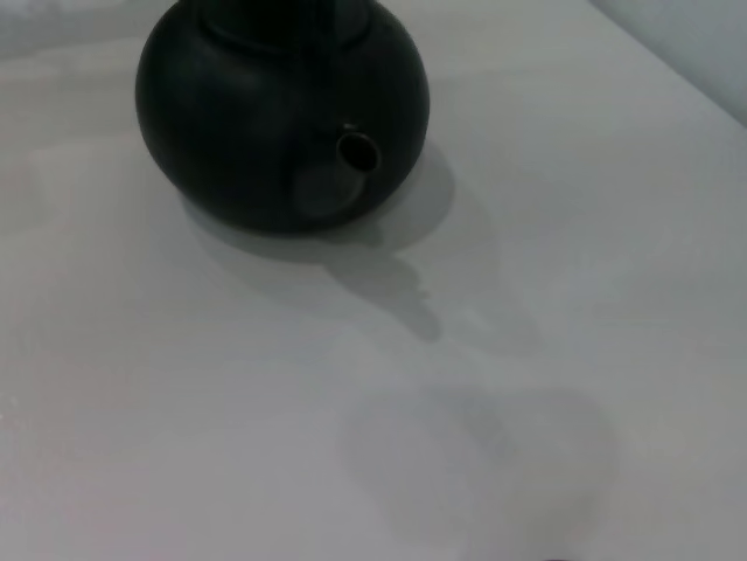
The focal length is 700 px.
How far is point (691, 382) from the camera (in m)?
0.278
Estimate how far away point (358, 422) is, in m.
0.251
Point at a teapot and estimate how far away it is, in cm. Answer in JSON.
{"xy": [280, 111], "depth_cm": 25.8}
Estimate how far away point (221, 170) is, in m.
0.271
